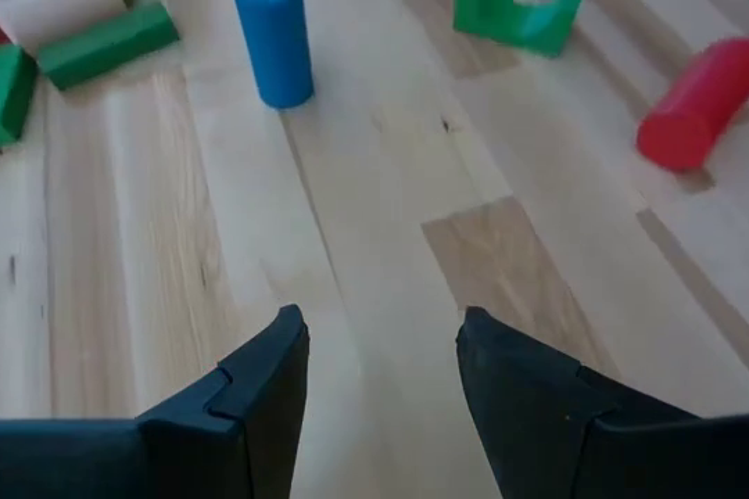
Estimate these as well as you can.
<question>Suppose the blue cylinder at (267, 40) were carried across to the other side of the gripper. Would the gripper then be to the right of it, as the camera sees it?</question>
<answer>no</answer>
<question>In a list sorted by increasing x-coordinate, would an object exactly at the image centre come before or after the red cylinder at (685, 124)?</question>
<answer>before</answer>
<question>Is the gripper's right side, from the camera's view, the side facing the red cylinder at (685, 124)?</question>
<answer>yes</answer>
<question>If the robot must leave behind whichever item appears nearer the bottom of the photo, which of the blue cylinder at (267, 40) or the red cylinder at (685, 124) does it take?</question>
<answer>the blue cylinder</answer>
